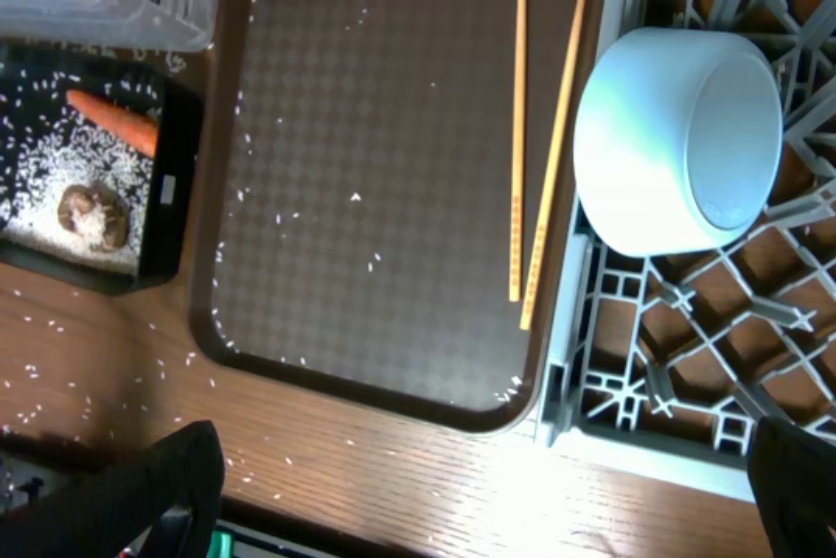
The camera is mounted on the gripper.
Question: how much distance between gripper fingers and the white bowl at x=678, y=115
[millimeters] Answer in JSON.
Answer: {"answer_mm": 173}

